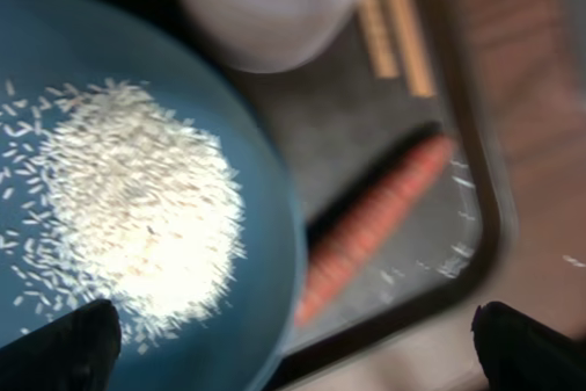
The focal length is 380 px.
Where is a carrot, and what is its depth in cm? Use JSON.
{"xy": [342, 253], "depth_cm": 18.4}
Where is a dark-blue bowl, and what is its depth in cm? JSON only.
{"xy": [22, 31], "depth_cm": 15.3}
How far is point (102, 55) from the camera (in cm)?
16.1
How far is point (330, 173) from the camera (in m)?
0.195
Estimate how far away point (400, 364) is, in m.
0.238
